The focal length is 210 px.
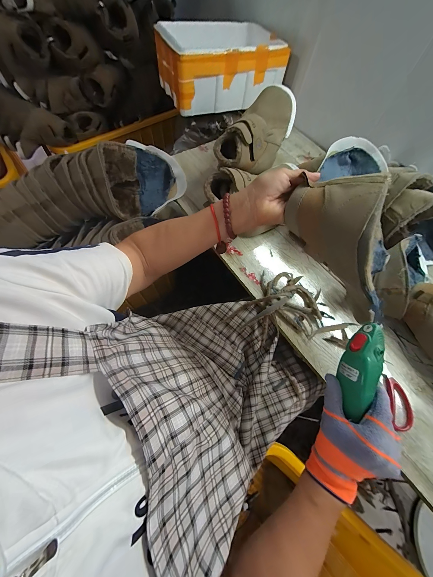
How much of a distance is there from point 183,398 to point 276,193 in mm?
293

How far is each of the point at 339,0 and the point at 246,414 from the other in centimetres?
112.7

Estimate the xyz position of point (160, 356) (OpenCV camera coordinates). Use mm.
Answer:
(-73, 87, 273)

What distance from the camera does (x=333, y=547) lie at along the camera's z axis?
681 millimetres

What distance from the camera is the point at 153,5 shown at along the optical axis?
32.98 inches

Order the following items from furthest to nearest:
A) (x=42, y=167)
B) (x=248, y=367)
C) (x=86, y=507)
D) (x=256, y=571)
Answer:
(x=42, y=167) > (x=248, y=367) > (x=256, y=571) > (x=86, y=507)

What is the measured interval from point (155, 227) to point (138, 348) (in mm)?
200

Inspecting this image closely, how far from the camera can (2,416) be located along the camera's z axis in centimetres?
12.3

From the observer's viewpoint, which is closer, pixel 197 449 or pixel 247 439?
pixel 197 449

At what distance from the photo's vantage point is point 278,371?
20.17 inches

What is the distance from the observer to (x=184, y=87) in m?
0.69

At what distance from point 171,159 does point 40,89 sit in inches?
29.84

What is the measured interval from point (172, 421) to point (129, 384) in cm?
5.9

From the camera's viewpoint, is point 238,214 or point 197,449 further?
point 238,214

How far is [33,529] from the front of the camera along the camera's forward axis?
0.366ft

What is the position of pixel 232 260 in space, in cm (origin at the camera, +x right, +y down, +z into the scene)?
(4.2, -7.5, 56.9)

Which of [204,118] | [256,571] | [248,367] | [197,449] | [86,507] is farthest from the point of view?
[204,118]

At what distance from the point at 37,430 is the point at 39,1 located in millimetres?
1196

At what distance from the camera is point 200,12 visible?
86.0 cm

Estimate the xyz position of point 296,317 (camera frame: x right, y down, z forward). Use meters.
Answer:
(0.195, 0.071, 0.513)

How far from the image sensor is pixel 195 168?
74.3cm

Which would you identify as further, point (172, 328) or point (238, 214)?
point (172, 328)

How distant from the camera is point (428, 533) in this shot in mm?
823
